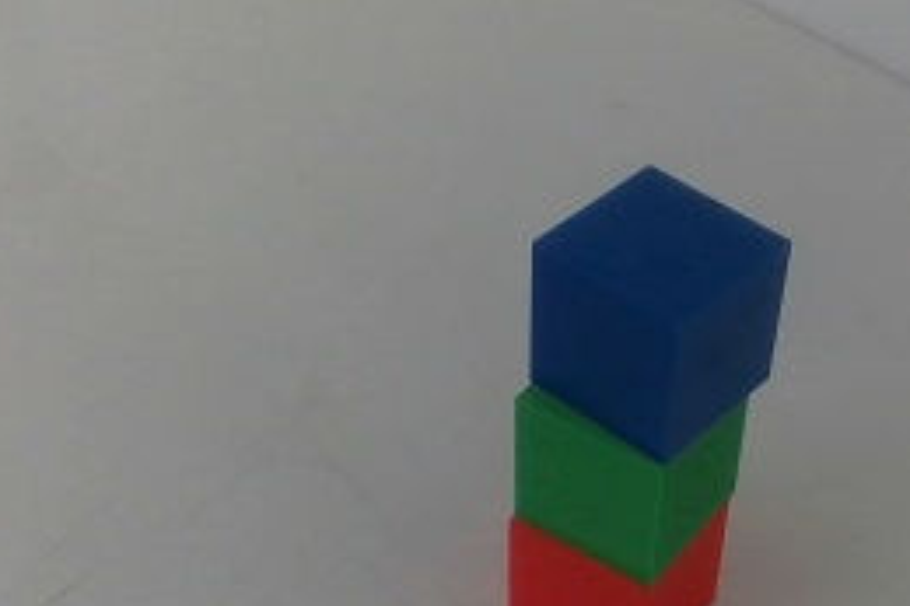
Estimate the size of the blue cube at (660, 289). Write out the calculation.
Physical size: about 6.8 cm
Endpoints: (592, 417), (710, 198)
Size in pixels = sqrt((710 - 592)^2 + (417 - 198)^2) = 249 px
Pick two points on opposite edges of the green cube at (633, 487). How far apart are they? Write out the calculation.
Physical size: about 6.6 cm
Endpoints: (516, 478), (729, 496)
Size in pixels = sqrt((729 - 516)^2 + (496 - 478)^2) = 214 px
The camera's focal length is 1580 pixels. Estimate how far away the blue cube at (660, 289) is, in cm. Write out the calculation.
Distance = focal length * physical size / size in pixels = 1580 * 6.8 / 249 = 43.1 cm
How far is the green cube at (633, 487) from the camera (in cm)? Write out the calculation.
Distance = focal length * physical size / size in pixels = 1580 * 6.6 / 214 = 48.7 cm
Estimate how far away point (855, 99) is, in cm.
77.3
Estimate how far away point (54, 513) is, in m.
0.557
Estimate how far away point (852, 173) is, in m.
0.730
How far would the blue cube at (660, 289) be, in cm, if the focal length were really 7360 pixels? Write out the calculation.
Distance = focal length * physical size / size in pixels = 7360 * 6.8 / 249 = 201.0 cm
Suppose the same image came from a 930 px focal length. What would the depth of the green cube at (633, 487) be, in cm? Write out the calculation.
Distance = focal length * physical size / size in pixels = 930 * 6.6 / 214 = 28.7 cm
